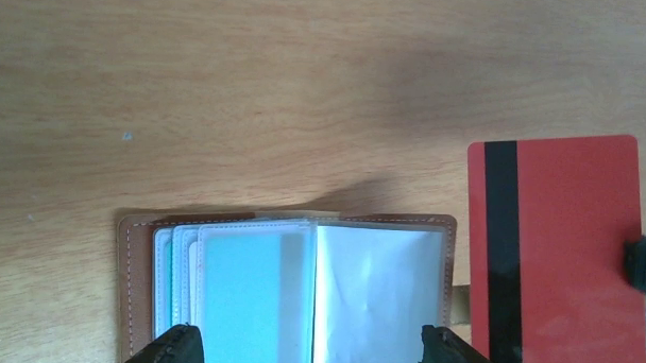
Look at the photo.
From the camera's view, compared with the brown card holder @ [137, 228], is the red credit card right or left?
right
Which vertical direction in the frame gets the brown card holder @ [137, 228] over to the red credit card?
down
